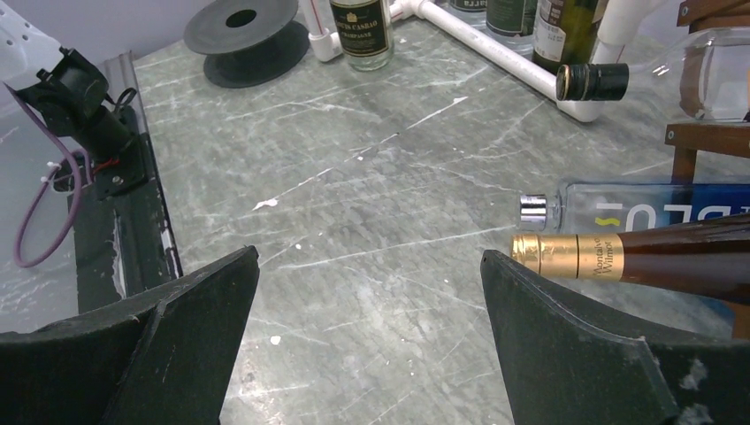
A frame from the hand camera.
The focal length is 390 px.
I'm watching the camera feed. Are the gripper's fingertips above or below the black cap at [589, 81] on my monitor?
below
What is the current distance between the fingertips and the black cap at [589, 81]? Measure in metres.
0.257 m
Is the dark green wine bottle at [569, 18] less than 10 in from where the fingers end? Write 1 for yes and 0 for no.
0
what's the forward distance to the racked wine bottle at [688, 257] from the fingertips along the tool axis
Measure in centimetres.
3.8 cm
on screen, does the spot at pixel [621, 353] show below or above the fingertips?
below
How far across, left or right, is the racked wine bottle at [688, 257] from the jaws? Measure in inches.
right 7.1 in
